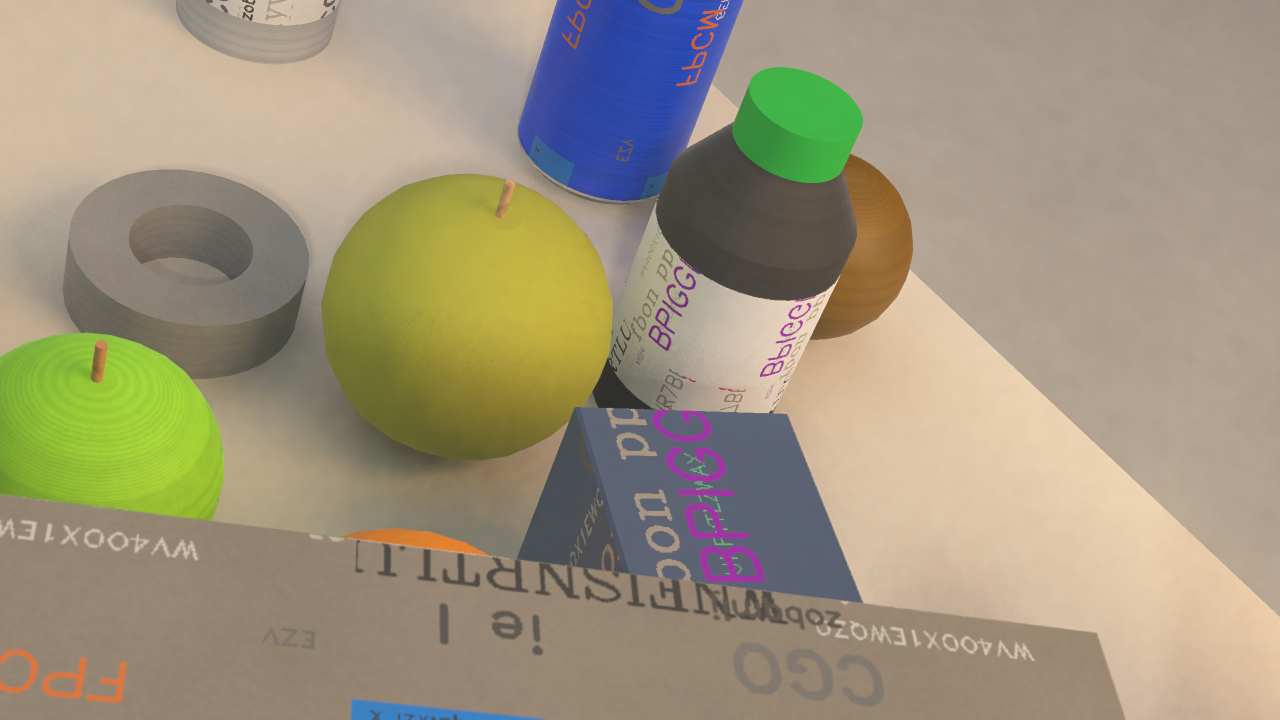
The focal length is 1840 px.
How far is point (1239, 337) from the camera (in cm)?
178.3
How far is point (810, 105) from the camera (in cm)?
45.5
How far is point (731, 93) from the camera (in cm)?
183.2
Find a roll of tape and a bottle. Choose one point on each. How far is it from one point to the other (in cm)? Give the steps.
Roll of tape: at (196, 232), depth ≈ 49.9 cm
Bottle: at (738, 255), depth ≈ 45.6 cm
Offset in the image plane ≈ 14.5 cm
Depth offset = 49.9 - 45.6 = 4.3 cm
Total distance = √(offset in the image plane² + depth offset²) = √(14.5² + 4.3²) = 15.1 cm
